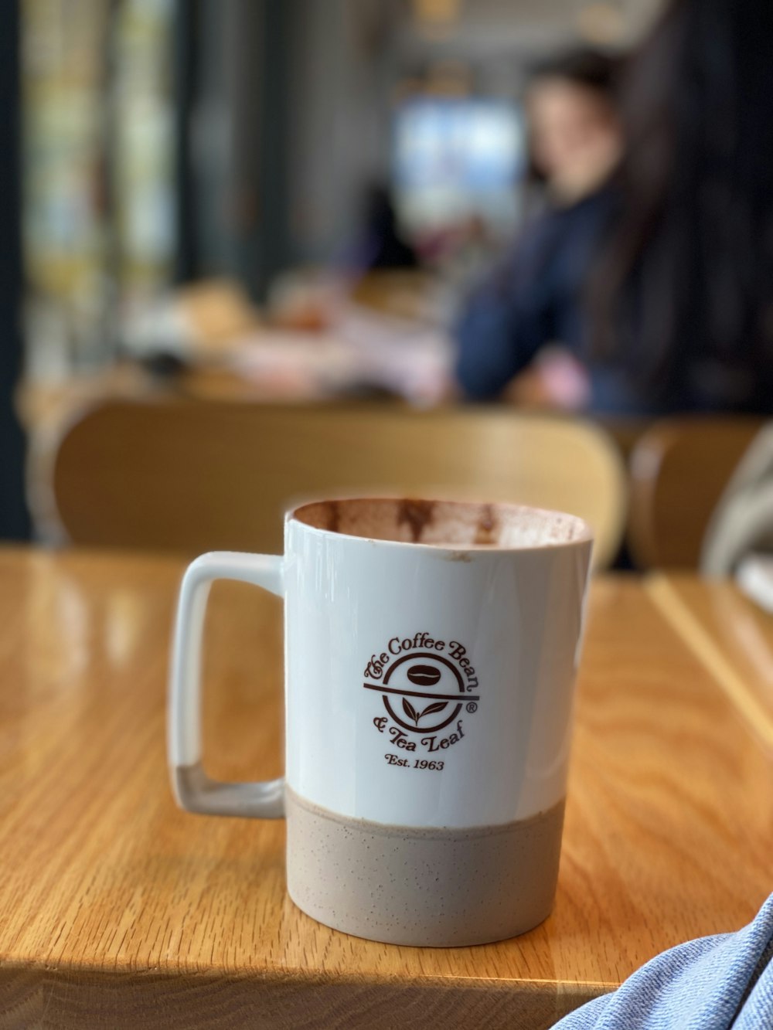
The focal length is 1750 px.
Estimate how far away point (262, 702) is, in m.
0.698
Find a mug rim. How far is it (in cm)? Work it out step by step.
Pixel: (445, 546)
Edges: (284, 515), (594, 537)
Size in pixels = √((594 - 284)² + (537 - 515)²) = 311 px
True size ≈ 8.7 cm
Distance from the camera = focal length · true size / size in pixels = 1750 · 8.7 / 311 = 49.0 cm
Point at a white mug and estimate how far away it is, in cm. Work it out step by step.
Pixel: (410, 712)
Edges: (407, 501), (410, 943)
Size in pixels = √((410 - 407)² + (943 - 501)²) = 442 px
True size ≈ 12.3 cm
Distance from the camera = focal length · true size / size in pixels = 1750 · 12.3 / 442 = 48.7 cm
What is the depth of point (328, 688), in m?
0.489
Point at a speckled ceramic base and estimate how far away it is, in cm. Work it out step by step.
Pixel: (422, 875)
Edges: (287, 869), (553, 884)
Size in pixels = √((553 - 287)² + (884 - 869)²) = 266 px
True size ≈ 7.4 cm
Distance from the camera = focal length · true size / size in pixels = 1750 · 7.4 / 266 = 48.7 cm
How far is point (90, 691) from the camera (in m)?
0.697
